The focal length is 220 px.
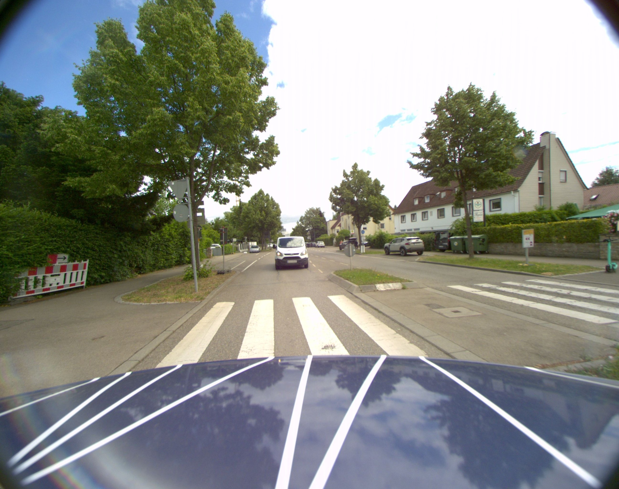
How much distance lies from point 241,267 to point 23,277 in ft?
33.1

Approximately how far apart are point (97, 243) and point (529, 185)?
3598 cm

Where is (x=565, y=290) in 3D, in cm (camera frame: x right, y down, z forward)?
(726, 125, 620)

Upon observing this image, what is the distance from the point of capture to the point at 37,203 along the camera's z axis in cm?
742

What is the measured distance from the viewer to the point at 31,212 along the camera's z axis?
24.8 feet

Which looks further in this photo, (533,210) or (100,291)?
(533,210)

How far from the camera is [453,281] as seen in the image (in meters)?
8.06

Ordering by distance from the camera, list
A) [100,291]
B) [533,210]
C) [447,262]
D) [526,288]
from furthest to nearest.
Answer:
1. [533,210]
2. [447,262]
3. [100,291]
4. [526,288]

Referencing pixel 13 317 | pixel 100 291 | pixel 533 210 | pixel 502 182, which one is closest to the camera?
pixel 13 317

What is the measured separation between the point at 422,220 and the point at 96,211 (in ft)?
128

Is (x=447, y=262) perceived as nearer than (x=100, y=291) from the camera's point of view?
No

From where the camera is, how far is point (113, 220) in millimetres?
9505

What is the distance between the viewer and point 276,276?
10886 mm

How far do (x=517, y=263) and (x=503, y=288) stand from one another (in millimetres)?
6180

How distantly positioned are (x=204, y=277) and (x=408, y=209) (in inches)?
1489

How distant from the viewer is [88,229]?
8366 millimetres

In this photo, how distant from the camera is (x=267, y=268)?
15006 millimetres

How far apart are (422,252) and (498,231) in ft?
16.8

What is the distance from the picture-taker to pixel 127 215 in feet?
31.6

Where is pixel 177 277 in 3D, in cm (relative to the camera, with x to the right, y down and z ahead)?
(-704, 159, 1152)

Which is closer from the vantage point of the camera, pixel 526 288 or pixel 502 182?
pixel 526 288

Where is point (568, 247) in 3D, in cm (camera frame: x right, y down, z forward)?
(1400, 0, 1178)

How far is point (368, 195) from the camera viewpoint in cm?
2607
